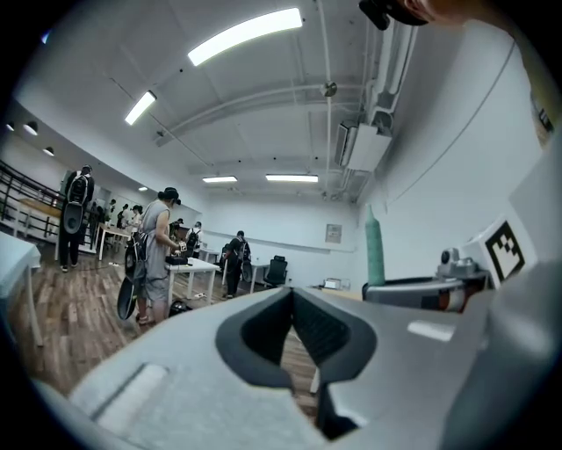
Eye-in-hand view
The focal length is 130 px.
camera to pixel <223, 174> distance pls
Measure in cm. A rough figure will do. I'd say 374 cm.
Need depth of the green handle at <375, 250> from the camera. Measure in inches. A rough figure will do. It's roughly 5 in from the lens.
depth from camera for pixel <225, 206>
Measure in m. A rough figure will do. About 4.74 m.
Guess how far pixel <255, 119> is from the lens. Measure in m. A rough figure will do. Somewhere near 2.08 m.
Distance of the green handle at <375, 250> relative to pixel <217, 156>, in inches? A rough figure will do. Estimated: 163 in.
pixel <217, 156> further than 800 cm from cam no
